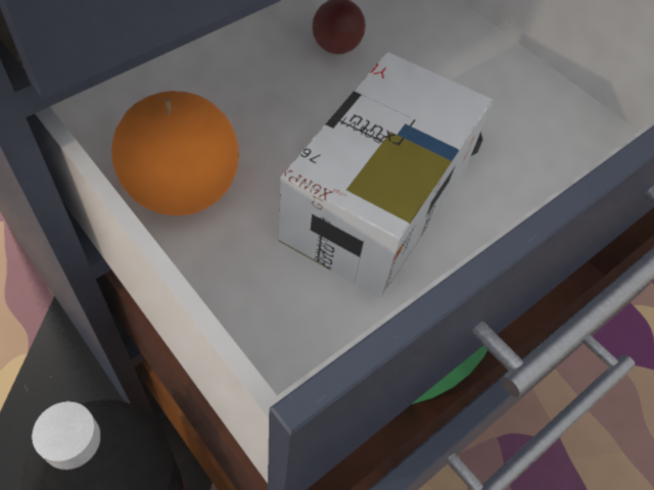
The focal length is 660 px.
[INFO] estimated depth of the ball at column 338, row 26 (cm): 47.0
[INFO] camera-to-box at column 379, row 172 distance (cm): 35.8
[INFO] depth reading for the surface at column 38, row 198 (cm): 32.0
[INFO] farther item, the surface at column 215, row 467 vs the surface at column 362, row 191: surface at column 215, row 467
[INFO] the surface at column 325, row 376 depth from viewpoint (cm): 23.1
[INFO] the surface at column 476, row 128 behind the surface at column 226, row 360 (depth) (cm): 13.6
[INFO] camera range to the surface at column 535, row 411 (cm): 67.9
